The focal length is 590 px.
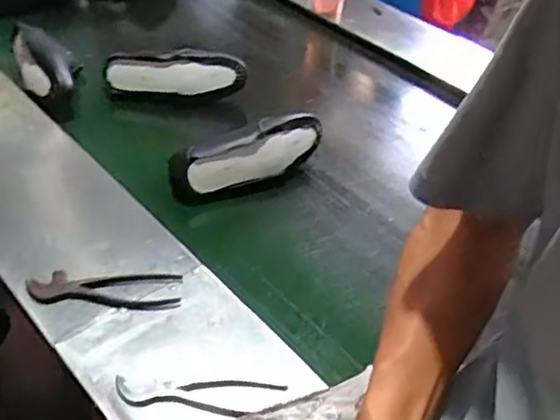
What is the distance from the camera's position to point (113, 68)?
1178 millimetres

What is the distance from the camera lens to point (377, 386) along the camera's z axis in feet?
1.302

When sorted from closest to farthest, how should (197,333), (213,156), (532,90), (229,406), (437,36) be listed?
1. (532,90)
2. (229,406)
3. (197,333)
4. (213,156)
5. (437,36)

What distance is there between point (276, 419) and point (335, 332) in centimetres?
21.0

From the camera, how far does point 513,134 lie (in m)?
0.371

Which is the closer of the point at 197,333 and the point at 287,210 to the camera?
the point at 197,333

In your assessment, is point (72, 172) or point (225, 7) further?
point (225, 7)

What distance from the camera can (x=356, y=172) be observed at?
1.135m

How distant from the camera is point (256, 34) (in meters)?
1.445

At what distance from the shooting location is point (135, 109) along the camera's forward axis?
1.206m

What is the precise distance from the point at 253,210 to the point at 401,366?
616 mm

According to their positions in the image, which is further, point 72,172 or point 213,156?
point 72,172

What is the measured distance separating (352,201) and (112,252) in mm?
424

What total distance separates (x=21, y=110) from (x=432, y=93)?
2.682 feet

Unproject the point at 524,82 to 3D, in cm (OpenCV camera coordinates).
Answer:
(14.5, -7.5, 35.1)

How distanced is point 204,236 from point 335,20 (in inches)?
32.71

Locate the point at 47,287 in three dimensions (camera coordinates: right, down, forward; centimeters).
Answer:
(-30.4, 10.1, 78.1)

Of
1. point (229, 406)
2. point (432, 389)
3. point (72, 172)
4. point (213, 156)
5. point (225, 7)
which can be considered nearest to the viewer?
point (432, 389)

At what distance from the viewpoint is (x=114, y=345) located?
0.723 meters

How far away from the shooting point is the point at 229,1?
160.6 centimetres

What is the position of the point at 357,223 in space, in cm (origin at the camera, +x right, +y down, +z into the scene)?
(13.1, 2.3, 99.5)

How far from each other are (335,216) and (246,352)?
1.148 ft

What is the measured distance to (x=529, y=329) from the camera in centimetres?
34.4
